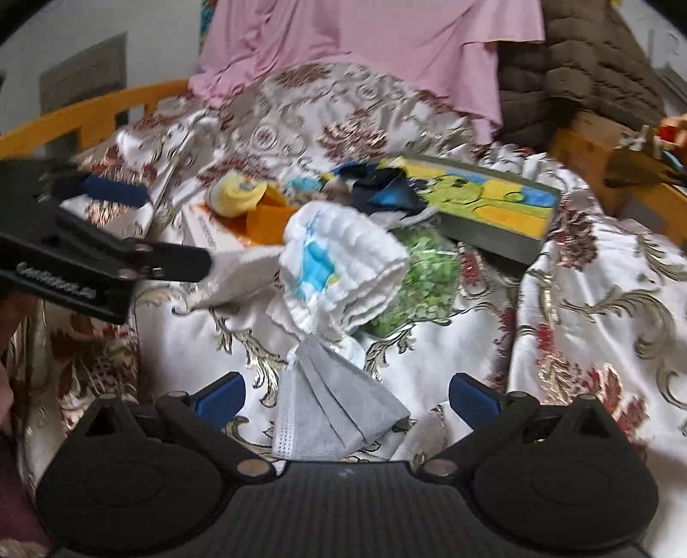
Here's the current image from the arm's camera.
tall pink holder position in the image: can't see any tall pink holder
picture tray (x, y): (498, 206)
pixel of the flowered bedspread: (601, 309)
